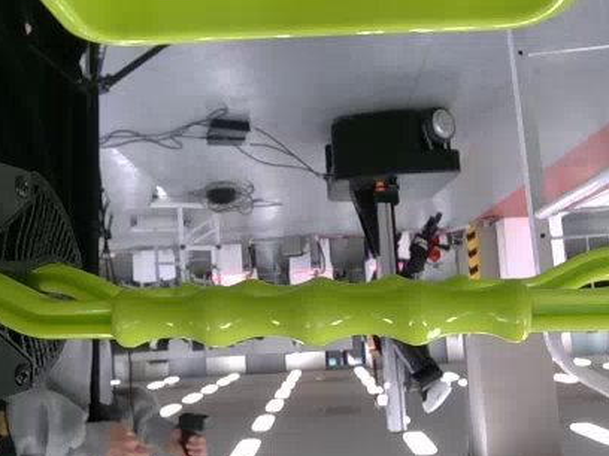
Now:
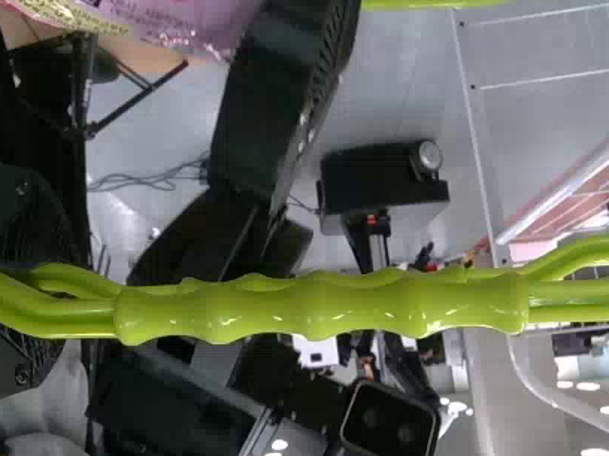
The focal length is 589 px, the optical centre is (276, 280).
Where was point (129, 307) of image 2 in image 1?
moved
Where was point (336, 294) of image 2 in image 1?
moved
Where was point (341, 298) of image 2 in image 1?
moved
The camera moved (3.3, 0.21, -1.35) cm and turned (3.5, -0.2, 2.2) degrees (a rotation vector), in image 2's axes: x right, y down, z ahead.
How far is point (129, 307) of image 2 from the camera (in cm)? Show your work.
Match in image 1: it moved, so can't triangulate
Estimated depth ≈ 13.8 cm
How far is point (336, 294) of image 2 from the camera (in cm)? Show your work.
Match in image 1: it moved, so can't triangulate
Estimated depth ≈ 13.5 cm
